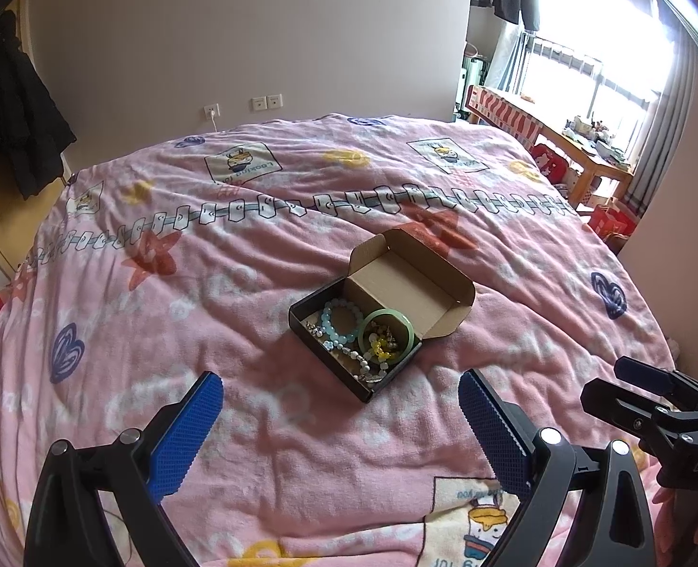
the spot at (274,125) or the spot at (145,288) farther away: The spot at (274,125).
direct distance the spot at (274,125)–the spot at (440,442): 93.5 centimeters.
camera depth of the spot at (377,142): 74.1 centimeters.
